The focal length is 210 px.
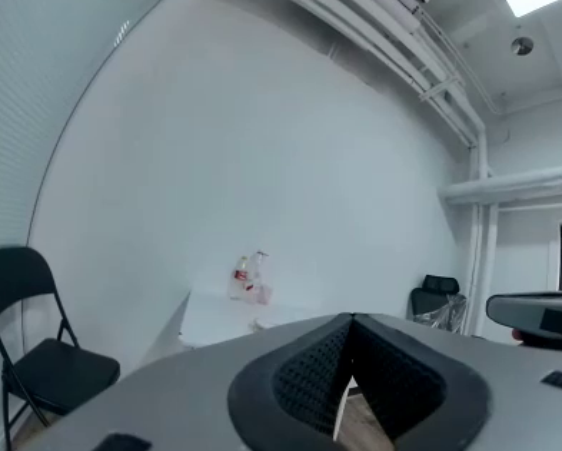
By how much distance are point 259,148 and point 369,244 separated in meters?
1.05

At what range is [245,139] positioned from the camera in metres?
1.28

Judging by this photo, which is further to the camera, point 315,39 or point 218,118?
point 315,39

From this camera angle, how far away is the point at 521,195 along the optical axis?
3.591 feet

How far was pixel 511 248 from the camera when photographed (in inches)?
51.06

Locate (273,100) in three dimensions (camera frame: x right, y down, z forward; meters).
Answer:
(-0.083, -0.817, 1.333)

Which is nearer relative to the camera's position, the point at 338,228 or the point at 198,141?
the point at 198,141

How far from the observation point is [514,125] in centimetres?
126.7

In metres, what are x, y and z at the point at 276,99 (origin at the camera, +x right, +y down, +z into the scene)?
(-0.066, -0.834, 1.340)

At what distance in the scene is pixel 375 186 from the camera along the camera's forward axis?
1579mm

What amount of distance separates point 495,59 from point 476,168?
4.027 feet

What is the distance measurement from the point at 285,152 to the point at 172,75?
850mm

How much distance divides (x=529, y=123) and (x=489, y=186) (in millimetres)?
982

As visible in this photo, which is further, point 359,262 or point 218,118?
point 359,262

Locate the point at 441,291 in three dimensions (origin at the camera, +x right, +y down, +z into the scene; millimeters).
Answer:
(1403, 642, 1559)

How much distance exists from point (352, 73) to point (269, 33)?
2.507 feet

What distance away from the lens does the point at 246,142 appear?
1288mm

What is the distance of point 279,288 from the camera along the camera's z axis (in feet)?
4.38

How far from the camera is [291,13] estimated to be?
135.6 cm

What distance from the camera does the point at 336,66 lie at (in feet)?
4.87

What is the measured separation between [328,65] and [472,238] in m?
2.16
